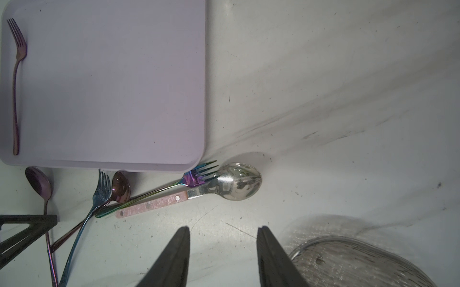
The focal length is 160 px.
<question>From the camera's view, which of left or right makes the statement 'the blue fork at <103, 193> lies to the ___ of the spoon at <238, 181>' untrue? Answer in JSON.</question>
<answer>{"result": "right"}</answer>
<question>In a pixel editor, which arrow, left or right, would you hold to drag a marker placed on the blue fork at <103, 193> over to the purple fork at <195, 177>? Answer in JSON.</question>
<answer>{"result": "right"}</answer>
